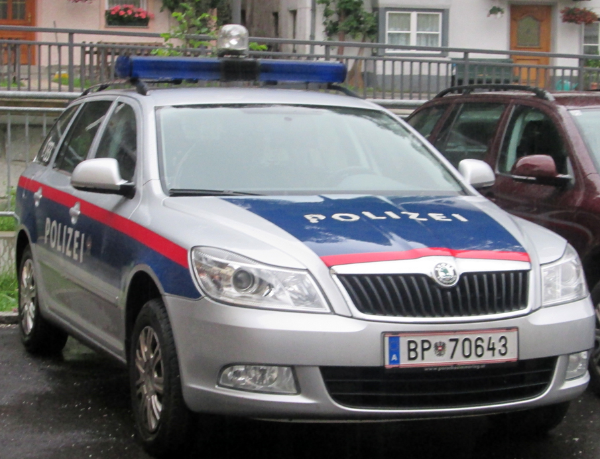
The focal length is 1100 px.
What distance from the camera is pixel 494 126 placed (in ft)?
24.4

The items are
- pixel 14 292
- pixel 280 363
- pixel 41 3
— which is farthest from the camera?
pixel 41 3

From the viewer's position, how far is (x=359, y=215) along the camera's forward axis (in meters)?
4.75

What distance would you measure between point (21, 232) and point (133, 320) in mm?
2352

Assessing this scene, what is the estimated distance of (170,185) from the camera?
16.8ft

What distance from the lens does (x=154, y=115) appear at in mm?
5470

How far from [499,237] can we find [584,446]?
1078 mm

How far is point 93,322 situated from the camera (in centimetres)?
554

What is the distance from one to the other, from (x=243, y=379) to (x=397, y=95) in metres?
11.6

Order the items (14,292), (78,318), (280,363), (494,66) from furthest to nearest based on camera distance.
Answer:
(494,66) > (14,292) > (78,318) > (280,363)

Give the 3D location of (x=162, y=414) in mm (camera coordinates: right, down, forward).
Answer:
(-564, 758, 4487)

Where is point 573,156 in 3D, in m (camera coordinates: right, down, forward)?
(1.61, -0.43, 6.44)

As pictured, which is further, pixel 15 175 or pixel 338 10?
pixel 338 10

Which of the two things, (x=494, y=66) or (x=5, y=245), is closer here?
(x=5, y=245)

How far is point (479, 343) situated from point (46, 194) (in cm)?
320

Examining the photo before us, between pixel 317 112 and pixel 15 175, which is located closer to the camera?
pixel 317 112

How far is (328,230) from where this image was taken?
14.7 feet

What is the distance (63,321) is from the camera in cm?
606

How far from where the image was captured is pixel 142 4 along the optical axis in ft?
88.7

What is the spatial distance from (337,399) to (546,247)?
122cm

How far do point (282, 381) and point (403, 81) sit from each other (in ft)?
38.1

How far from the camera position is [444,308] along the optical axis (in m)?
4.23

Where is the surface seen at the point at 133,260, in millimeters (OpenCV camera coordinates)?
(-737, 137, 4870)
